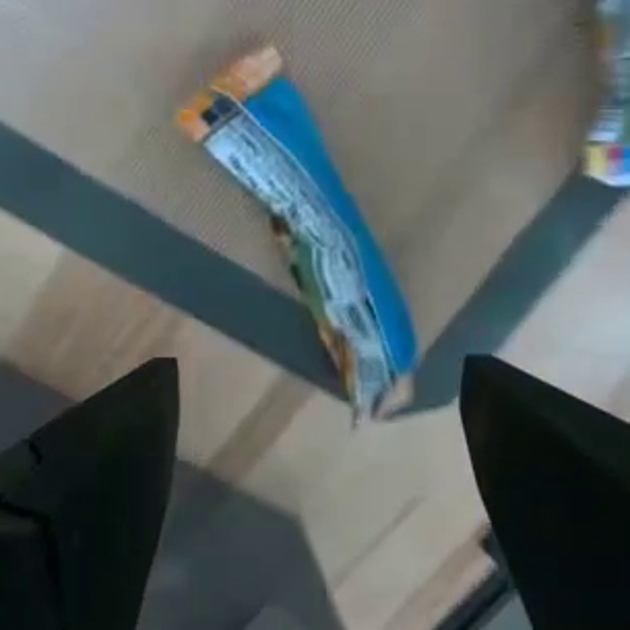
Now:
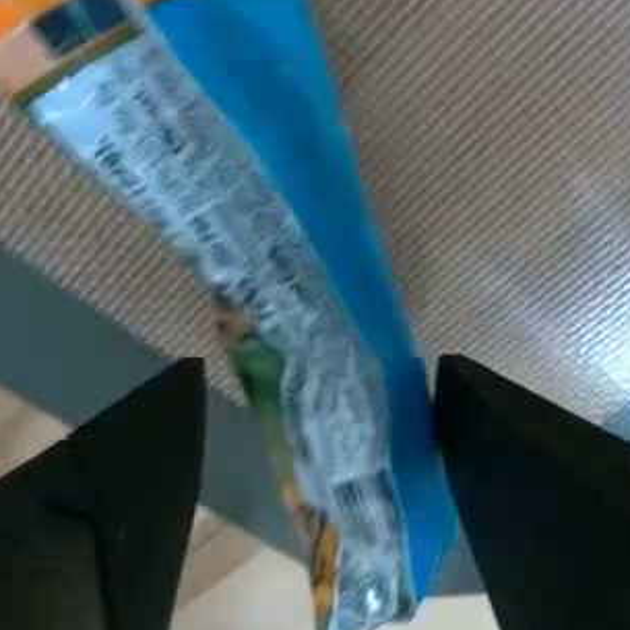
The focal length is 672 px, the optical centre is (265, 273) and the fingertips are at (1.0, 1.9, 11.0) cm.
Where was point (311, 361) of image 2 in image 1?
[324, 243]
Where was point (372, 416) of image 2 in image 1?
[355, 265]
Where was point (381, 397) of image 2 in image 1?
[355, 252]
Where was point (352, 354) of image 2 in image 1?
[341, 235]
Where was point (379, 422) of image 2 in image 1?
[359, 268]
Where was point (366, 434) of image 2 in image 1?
[354, 276]
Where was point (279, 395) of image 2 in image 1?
[309, 258]
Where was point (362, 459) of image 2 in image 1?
[354, 290]
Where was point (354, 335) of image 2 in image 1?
[340, 223]
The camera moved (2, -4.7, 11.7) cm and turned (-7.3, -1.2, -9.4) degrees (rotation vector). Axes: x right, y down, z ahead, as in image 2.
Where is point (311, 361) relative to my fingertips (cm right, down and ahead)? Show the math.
In image 1: (324, 243)
Lens distortion: small
Corrected for the turn = (324, 243) rotated by (7.3, 1.2, 9.4) degrees = (350, 168)
Shift in y = 168 - 361 = -193 px
Pixels from centre = 168 - 273 = -105 px
Depth = (focal length × move down - pixels from centre × move ahead) / shift = (672 × (-4.7) - (-105) × 11.7) / (-193) = (-3158.4 - (-1228.5)) / (-193) = -1929.9 / (-193) = 10.0 cm
Right of the camera = (x - centre x) × depth / focal length = (311 - 265) × 10.0 / 672 = 0.7 cm
Down from the camera = (y - centre y) × depth / focal length = (361 - 273) × 10.0 / 672 = 1.3 cm
From the fingertips = (right, down, depth) - fingertips = (0.7, 1.3, 10.0) - (1.0, 1.9, 11.0) = (-0.3, -0.6, -1.0) cm
Would the fingertips close on that exact spot? yes
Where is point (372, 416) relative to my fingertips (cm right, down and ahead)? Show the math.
In image 1: (355, 265)
Lens distortion: small
Corrected for the turn = (355, 265) rotated by (7.3, 1.2, 9.4) degrees = (377, 195)
Shift in y = 195 - 416 = -221 px
Pixels from centre = 195 - 273 = -78 px
Depth = (focal length × move down - pixels from centre × move ahead) / shift = (672 × (-4.7) - (-78) × 11.7) / (-221) = (-3158.4 - (-912.6)) / (-221) = -2245.8 / (-221) = 10.2 cm
Right of the camera = (x - centre x) × depth / focal length = (372 - 265) × 10.2 / 672 = 1.6 cm
Down from the camera = (y - centre y) × depth / focal length = (416 - 273) × 10.2 / 672 = 2.2 cm
From the fingertips = (right, down, depth) - fingertips = (1.6, 2.2, 10.2) - (1.0, 1.9, 11.0) = (0.6, 0.3, -0.8) cm
Would the fingertips close on that exact spot? yes
